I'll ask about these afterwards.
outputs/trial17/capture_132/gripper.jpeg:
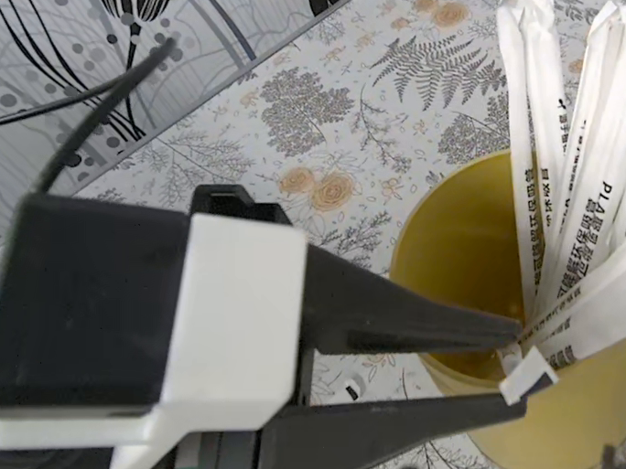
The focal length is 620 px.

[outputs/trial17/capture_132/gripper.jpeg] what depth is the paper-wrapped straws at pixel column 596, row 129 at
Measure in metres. 0.241 m
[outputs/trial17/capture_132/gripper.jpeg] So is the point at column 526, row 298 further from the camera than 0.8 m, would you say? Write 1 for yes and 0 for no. 0
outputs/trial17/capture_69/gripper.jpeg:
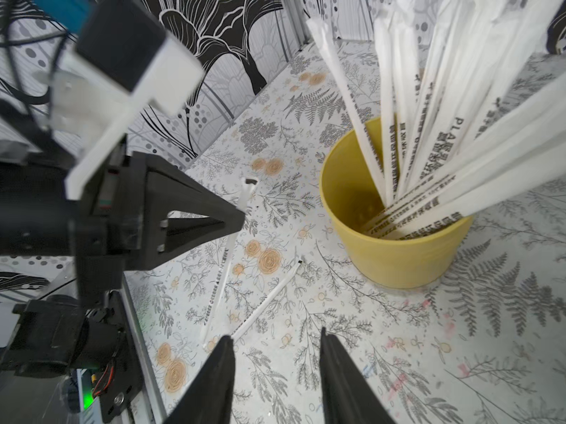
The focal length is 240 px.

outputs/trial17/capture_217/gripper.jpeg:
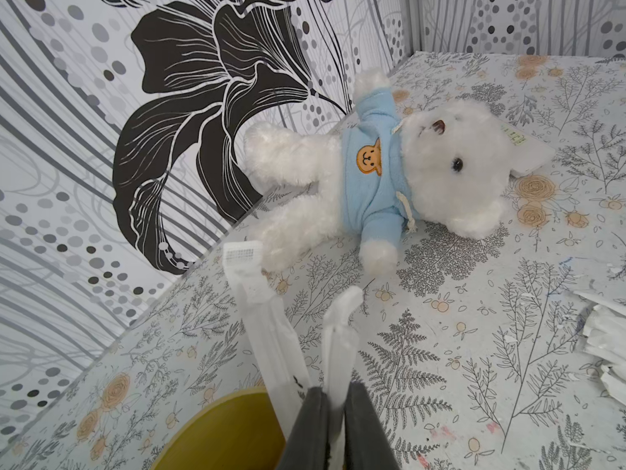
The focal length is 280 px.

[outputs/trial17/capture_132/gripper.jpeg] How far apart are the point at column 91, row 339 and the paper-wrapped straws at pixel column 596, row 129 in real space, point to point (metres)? 0.206 m
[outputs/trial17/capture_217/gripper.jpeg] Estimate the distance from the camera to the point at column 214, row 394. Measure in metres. 0.317 m
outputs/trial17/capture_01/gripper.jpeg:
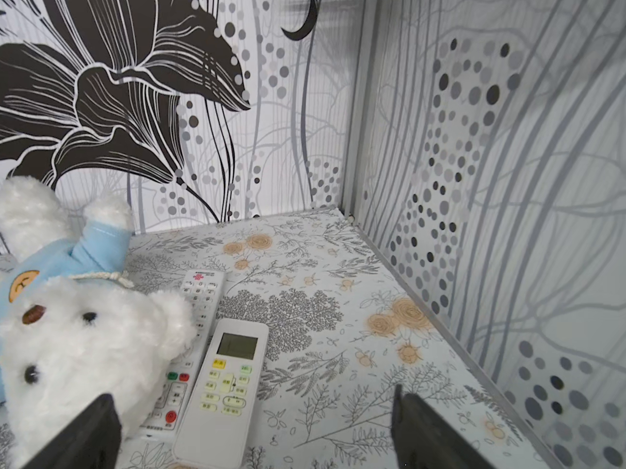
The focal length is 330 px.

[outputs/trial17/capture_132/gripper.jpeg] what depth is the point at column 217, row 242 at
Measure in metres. 0.120 m
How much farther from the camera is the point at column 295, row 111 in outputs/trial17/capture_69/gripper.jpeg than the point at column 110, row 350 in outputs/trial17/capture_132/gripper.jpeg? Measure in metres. 0.411 m
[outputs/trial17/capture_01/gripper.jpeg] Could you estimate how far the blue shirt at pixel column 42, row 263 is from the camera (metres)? 0.254 m
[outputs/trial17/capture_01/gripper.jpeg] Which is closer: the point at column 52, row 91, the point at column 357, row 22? the point at column 52, row 91
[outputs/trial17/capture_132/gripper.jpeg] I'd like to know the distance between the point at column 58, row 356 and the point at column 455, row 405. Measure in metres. 0.113 m
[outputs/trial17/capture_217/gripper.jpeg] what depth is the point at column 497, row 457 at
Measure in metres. 0.201 m
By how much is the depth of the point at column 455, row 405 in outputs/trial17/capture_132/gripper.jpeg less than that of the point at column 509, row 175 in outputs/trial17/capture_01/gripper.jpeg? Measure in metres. 0.160 m
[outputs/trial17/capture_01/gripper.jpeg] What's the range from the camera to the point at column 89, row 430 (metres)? 0.071 m
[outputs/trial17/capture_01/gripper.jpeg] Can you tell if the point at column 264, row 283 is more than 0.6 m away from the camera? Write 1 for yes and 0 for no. 0
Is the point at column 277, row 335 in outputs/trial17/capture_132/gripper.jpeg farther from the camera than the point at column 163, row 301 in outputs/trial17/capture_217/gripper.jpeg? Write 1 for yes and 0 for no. 0
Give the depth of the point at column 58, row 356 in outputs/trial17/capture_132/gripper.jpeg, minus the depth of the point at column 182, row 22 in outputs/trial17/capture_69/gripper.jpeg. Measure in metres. -0.402 m
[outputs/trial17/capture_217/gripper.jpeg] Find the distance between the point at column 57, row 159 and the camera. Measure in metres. 0.341 m
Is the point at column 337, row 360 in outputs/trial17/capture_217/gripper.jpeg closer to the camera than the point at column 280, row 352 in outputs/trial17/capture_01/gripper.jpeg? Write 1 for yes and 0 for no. 1
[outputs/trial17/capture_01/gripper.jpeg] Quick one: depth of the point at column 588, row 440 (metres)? 0.319 m
